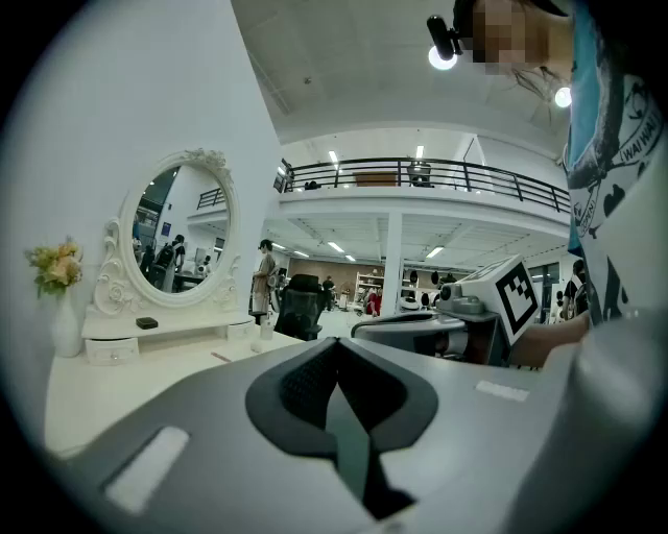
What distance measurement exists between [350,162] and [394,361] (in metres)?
3.82

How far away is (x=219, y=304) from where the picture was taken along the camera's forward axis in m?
0.68

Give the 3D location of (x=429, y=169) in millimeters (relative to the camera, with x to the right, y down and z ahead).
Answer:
(1897, -1907, 2639)

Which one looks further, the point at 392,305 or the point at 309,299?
the point at 392,305

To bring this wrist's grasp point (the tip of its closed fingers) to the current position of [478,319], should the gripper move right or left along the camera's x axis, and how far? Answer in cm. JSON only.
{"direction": "right", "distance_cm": 11.9}

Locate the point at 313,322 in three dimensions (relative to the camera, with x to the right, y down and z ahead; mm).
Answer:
(-216, 584, 1485)

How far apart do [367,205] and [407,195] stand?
69.1 cm

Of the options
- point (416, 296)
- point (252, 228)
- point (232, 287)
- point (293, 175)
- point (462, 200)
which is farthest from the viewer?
point (293, 175)

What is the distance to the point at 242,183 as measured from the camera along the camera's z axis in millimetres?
732

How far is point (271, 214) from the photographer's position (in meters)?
3.19

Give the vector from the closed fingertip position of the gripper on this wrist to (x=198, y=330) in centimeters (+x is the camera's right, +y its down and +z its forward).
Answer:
(-63.8, 25.5, 45.0)

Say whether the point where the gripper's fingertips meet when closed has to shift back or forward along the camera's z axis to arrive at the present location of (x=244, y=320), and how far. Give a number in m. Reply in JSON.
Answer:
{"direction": "forward", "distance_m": 0.580}

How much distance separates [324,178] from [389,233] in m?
1.96

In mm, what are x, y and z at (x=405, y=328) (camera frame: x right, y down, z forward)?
(62, 58, 128)

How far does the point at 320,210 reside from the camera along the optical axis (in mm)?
2910

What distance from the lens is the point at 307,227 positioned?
4257 millimetres

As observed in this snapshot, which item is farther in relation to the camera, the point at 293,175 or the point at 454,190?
the point at 293,175

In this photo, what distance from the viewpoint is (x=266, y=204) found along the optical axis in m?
0.99

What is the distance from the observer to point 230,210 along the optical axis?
70.8 centimetres

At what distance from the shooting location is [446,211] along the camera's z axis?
87.16 inches

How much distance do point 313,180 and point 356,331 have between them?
12.594ft

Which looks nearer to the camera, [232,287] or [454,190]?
[232,287]

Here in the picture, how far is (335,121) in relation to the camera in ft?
10.01

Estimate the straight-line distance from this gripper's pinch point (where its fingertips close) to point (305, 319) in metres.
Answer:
1.52

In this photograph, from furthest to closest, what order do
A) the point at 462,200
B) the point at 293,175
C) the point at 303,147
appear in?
the point at 303,147 > the point at 293,175 > the point at 462,200

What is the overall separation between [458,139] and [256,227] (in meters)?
5.28

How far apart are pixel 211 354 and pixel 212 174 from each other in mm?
784
